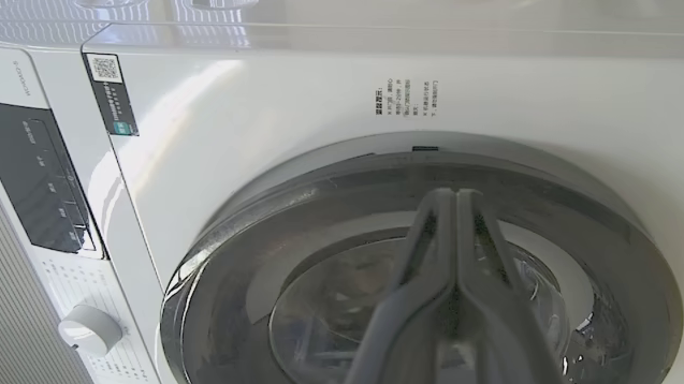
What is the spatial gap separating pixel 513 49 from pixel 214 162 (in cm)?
24.2

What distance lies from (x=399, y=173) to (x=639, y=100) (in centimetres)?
18.3

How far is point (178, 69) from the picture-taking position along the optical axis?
386mm

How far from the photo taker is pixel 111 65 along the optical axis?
15.23 inches

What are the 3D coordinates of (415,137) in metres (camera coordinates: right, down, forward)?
(0.052, -0.038, 0.375)

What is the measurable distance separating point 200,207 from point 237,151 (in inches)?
2.61

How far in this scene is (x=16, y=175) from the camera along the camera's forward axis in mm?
461

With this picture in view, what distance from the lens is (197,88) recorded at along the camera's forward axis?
39.5 cm

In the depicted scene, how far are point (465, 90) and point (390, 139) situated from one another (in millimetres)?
65

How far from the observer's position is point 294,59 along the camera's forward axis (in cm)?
37.0

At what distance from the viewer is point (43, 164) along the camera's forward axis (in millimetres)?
449

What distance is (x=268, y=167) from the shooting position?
16.57 inches

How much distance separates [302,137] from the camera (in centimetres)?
40.5

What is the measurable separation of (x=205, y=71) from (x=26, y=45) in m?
0.12

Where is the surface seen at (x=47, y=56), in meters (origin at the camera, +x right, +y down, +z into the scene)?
(-0.198, -0.094, 0.388)

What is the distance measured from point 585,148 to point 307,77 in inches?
8.45

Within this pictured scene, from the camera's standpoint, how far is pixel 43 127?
427 mm

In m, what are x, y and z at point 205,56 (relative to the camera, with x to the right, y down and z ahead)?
(-0.093, -0.095, 0.379)
